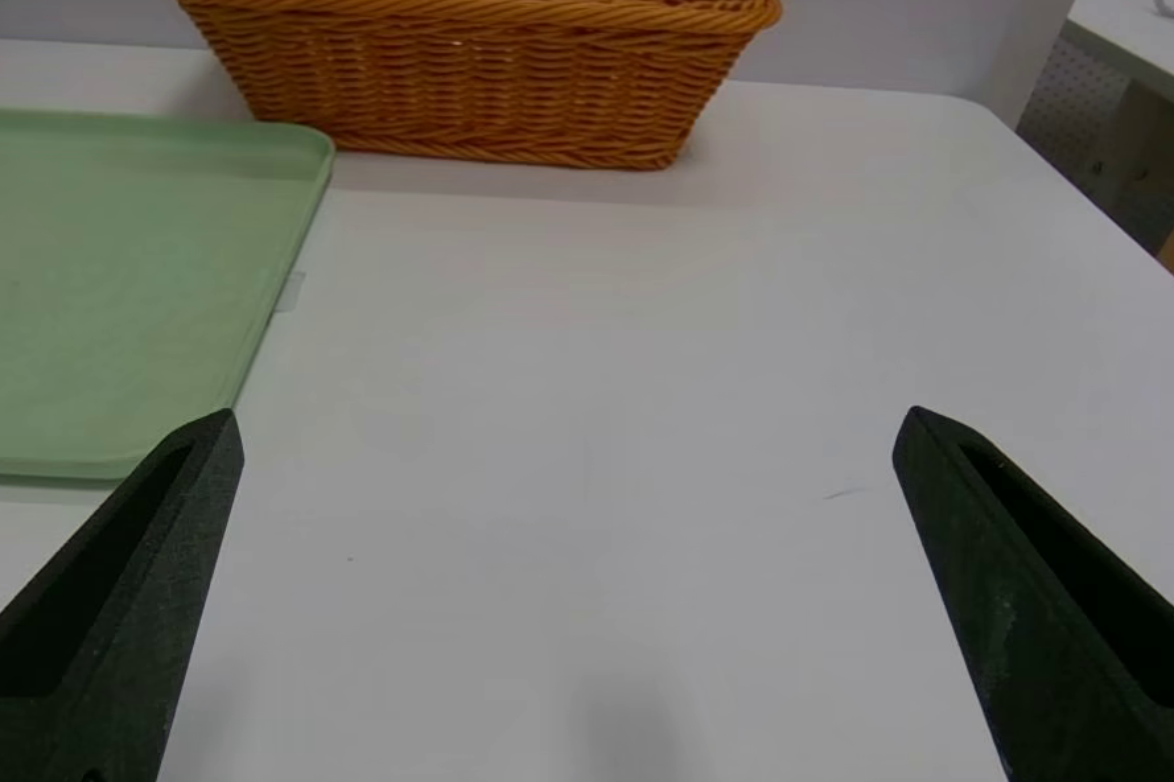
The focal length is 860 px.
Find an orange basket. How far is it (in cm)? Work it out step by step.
Pixel: (569, 79)
Edge pixels: (234, 81), (721, 81)
Apparent span = 721 − 234 = 487 px
Actual span ≈ 23.9 cm
Distance from the camera = focal length × actual span ÷ apparent span = 860 × 23.9 ÷ 487 = 42.2 cm
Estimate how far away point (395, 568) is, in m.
0.240
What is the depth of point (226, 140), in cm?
44.2
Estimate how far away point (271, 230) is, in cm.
38.3
